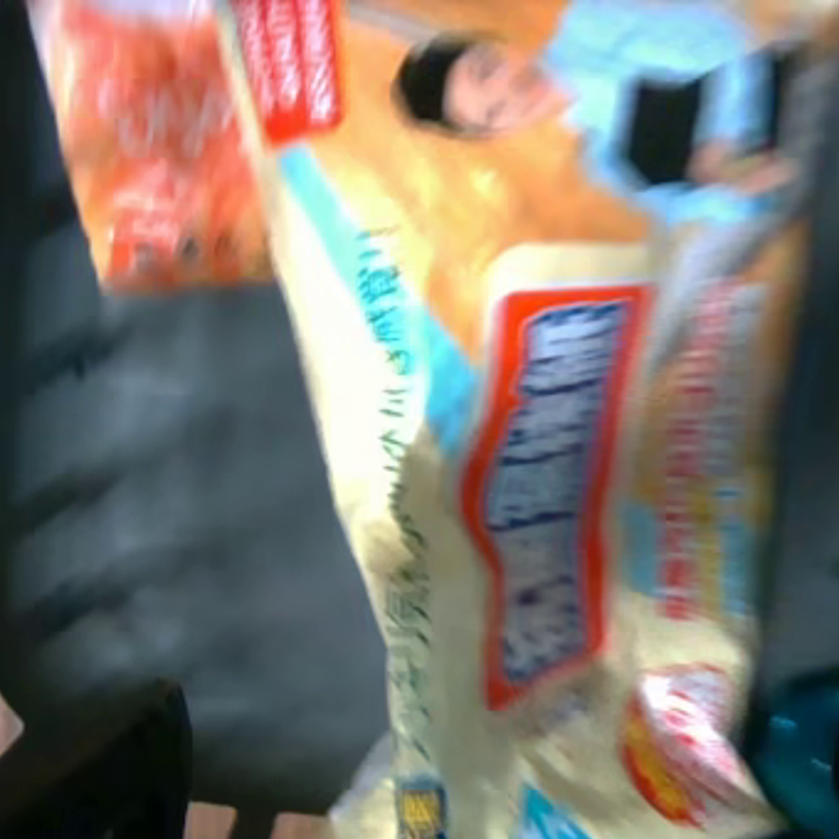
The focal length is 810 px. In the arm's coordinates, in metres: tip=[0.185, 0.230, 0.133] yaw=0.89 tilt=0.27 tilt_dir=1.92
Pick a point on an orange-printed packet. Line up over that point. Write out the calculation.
Orange-printed packet: at (132, 62)
Going straight down, the gripper lands at: (449, 482)
Gap right in the picture: about -0.060 m
Gap up in the picture: about 0.090 m
Picture right, in the arm's axes = (cos(yaw), sin(yaw)) = (cos(0.89), sin(0.89)) = (0.629, 0.777)
Picture up, in the arm's axes = (-sin(yaw), cos(yaw)) = (-0.777, 0.629)
Move = gap right * picture right + gap up * picture up = -0.060 * (0.629, 0.777) + 0.090 * (-0.777, 0.629) = (-0.108, 0.010) m
Target = tip + move = (0.185, 0.230) + (-0.108, 0.010) = (0.077, 0.240) m
Distance to move = sqrt((-0.108)^2 + 0.010^2) = 0.108 m
Lined up before the move (within 0.02 m)? 0.108 >= 0.02, so no
